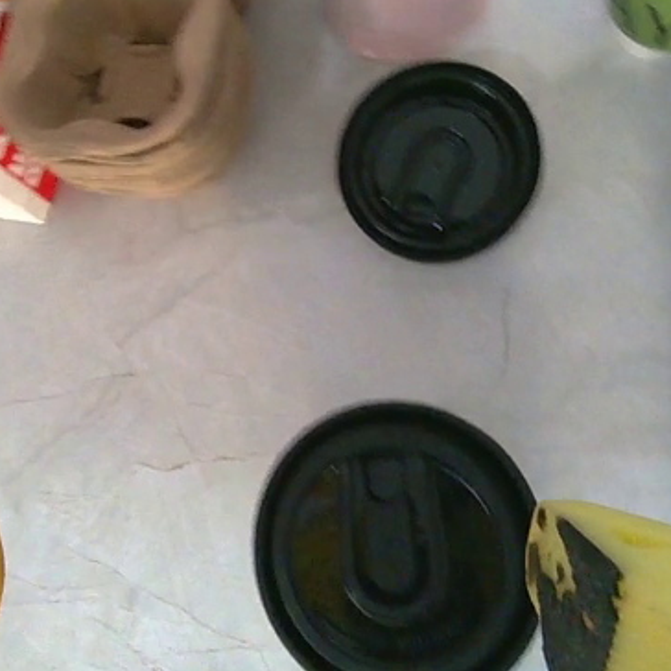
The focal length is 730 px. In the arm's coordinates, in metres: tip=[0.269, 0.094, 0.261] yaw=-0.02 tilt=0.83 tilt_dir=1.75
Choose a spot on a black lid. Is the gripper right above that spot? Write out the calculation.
Black lid: at (437, 161)
Going straight down, the gripper lands at: (358, 535)
Offset right in the image ~ 0.039 m
Offset up in the image ~ 0.164 m
Image right, in the arm's axes = (cos(yaw), sin(yaw)) = (cos(-0.02), sin(-0.02)) = (1.000, -0.020)
Image up, in the arm's axes = (-sin(yaw), cos(yaw)) = (0.020, 1.000)
Move = offset right * image right + offset up * image up = 0.039 * (1.000, -0.020) + 0.164 * (0.020, 1.000) = (0.042, 0.163) m
Goal = tip + move = (0.269, 0.094) + (0.042, 0.163) = (0.311, 0.257) m
Distance to move = sqrt(0.042**2 + 0.163**2) = 0.168 m
Lined up (within 0.02 m)? 0.168 >= 0.02, so no
